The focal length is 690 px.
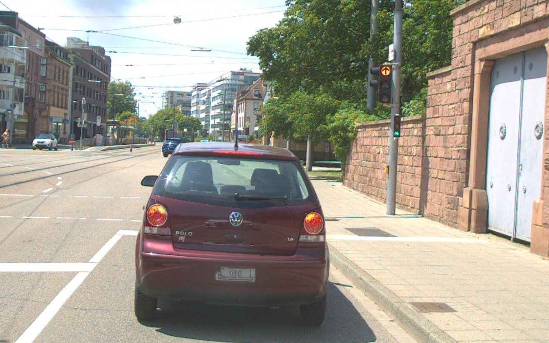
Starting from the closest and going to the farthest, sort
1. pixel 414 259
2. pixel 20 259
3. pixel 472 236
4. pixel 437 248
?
pixel 20 259 < pixel 414 259 < pixel 437 248 < pixel 472 236

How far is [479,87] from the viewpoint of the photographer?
1241 cm

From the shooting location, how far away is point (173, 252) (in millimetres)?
5304

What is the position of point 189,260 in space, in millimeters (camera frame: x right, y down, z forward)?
(-651, 647, 5276)

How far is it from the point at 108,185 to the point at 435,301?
15.9 metres

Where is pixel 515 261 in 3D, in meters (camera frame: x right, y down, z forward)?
(3.02, 1.07, 8.96)

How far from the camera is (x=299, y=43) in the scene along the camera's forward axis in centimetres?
2616

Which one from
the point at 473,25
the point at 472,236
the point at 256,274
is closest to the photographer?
the point at 256,274

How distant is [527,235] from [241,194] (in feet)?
22.0

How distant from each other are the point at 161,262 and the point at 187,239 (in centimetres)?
27

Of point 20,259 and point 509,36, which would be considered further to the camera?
point 509,36

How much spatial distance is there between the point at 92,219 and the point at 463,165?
678cm

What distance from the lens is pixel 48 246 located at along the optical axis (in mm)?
9165

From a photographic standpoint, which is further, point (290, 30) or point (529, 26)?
point (290, 30)

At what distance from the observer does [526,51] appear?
11.1 m

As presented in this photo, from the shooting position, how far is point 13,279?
704 centimetres

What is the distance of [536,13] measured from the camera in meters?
10.1

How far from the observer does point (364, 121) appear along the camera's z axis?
2248cm

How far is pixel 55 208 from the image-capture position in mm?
13889

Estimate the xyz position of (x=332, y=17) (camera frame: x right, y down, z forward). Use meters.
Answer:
(2.10, -5.36, 25.21)

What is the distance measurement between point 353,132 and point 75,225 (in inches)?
489

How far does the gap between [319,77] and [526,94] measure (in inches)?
772

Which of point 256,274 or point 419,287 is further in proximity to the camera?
point 419,287
